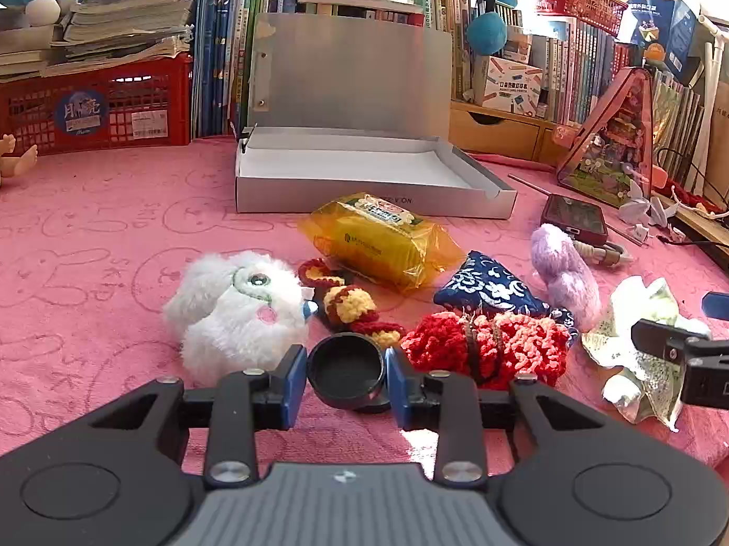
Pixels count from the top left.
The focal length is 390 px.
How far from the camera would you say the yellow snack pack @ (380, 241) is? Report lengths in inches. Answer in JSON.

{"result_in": 10.2}

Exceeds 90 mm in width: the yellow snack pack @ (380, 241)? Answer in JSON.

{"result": false}

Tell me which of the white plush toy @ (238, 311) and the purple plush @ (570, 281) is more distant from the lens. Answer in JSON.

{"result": "purple plush"}

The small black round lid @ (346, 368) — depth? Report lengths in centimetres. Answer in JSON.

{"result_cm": 15.2}

